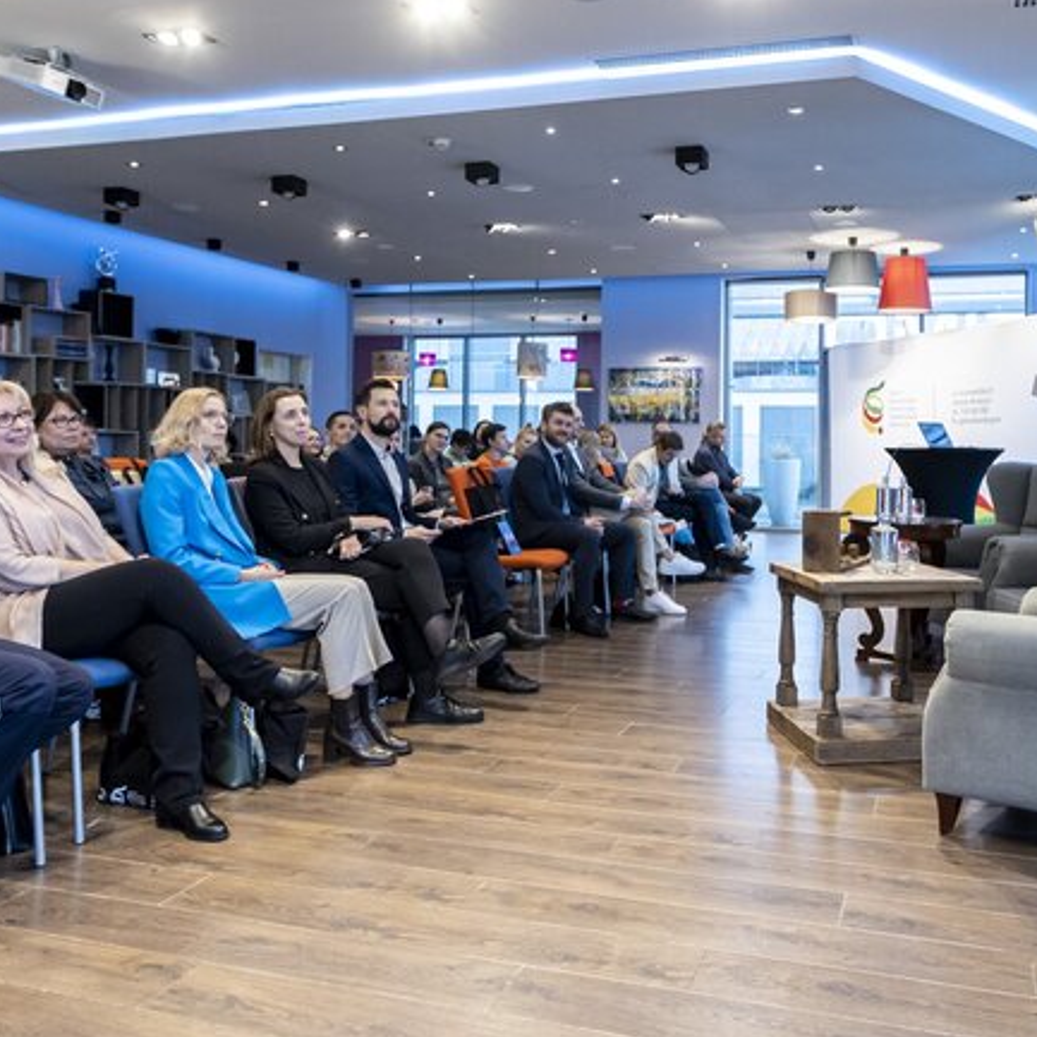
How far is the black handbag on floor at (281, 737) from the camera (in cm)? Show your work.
Endpoints: (281, 700), (285, 784)
Real size ≈ 27.1 cm
Apparent size = √((285 − 281)² + (784 − 700)²) = 84 px
Focal length ≈ 1110 px
Distance from the camera = focal length × real size ÷ apparent size = 1110 × 27.1 ÷ 84 = 358.1 cm
